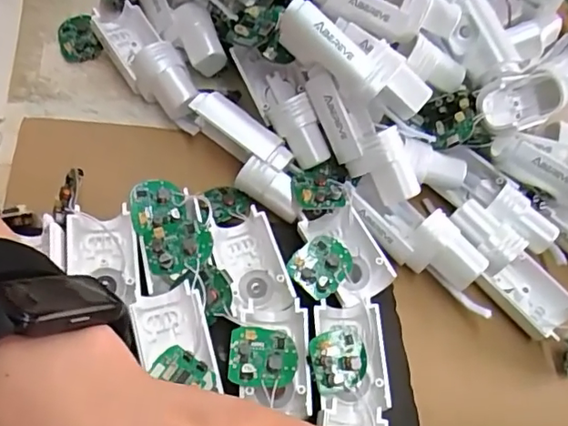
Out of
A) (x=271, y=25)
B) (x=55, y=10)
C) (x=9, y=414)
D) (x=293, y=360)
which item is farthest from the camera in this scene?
(x=55, y=10)

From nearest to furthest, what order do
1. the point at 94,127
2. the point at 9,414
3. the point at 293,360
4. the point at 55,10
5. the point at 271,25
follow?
the point at 9,414 < the point at 293,360 < the point at 271,25 < the point at 94,127 < the point at 55,10

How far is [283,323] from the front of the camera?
0.977 feet

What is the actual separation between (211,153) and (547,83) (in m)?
0.237

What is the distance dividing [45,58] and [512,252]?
0.323 metres

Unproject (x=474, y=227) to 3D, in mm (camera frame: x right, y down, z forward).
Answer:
(113, 8, 328)

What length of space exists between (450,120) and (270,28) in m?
0.126

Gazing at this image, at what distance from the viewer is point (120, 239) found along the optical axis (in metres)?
0.310

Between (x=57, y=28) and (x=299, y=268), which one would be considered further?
(x=57, y=28)

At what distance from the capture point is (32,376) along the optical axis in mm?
189

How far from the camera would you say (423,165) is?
1.133ft

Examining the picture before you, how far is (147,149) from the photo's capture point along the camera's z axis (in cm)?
35.9

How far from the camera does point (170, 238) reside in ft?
0.959

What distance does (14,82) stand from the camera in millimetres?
363

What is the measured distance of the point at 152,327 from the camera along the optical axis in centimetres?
28.0

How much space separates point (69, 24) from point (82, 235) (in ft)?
0.543

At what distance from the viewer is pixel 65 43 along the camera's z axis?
1.241 feet

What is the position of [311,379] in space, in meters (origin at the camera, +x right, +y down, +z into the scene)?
(0.014, 0.081, 0.272)

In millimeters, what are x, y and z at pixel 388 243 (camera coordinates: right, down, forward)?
(62, 18, 329)

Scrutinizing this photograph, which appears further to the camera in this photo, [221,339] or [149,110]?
[149,110]

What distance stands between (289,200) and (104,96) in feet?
0.479

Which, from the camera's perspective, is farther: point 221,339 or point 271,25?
point 271,25

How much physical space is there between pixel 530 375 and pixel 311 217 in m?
0.161
